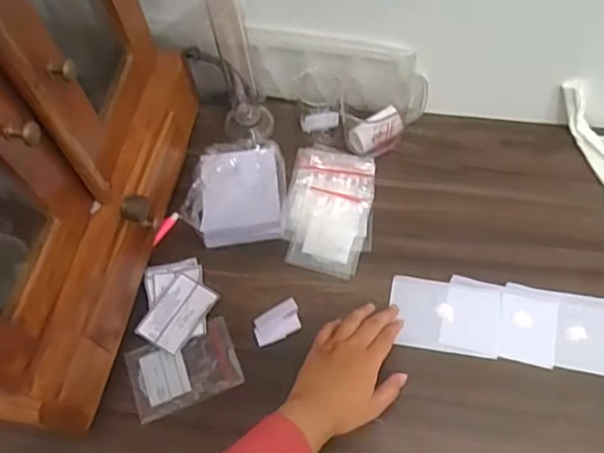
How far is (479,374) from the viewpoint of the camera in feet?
1.722

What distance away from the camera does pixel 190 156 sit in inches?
26.14

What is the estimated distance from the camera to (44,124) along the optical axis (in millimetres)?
391

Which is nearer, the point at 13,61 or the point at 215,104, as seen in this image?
the point at 13,61

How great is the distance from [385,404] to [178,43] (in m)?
0.421

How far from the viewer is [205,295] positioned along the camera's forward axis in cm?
56.8

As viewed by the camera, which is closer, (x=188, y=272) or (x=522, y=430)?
(x=522, y=430)

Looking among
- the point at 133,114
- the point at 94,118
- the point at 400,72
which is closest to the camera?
the point at 94,118

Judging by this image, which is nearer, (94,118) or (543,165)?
(94,118)

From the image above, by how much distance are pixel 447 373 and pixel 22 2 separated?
45.6cm

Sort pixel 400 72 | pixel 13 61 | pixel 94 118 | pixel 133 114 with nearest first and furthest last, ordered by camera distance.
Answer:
1. pixel 13 61
2. pixel 94 118
3. pixel 133 114
4. pixel 400 72

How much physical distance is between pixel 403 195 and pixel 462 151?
0.099 metres

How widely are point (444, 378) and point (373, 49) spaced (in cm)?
35.5

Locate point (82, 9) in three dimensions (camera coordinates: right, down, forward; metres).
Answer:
(-0.211, -0.209, 0.546)

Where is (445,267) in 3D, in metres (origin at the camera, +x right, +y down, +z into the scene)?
(0.151, 0.043, 0.571)

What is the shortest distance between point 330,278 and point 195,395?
0.175 meters

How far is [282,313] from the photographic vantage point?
559 millimetres

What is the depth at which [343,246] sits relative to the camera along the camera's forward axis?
1.938 feet

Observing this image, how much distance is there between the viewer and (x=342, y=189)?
62.1 centimetres

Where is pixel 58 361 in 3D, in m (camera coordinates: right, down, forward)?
(-0.190, 0.106, 0.445)

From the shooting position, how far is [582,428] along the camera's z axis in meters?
0.491

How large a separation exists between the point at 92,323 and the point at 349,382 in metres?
0.224

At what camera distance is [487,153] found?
63.6 centimetres
